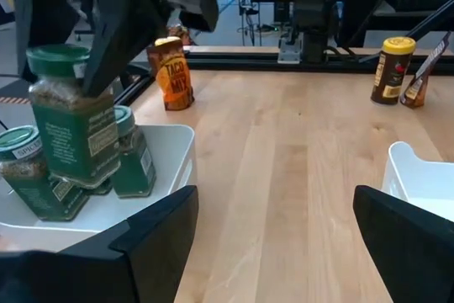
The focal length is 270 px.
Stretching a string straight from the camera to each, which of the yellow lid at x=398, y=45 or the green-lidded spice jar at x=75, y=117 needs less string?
The green-lidded spice jar.

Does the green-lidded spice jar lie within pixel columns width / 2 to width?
No.

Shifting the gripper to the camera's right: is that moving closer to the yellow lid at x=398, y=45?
Yes.

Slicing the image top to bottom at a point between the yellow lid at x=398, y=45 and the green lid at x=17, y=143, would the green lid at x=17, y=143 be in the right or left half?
Left.

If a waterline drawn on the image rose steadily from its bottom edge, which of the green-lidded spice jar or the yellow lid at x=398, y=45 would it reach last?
The yellow lid.

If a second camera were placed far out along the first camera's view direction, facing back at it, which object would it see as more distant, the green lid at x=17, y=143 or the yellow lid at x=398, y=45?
The green lid.

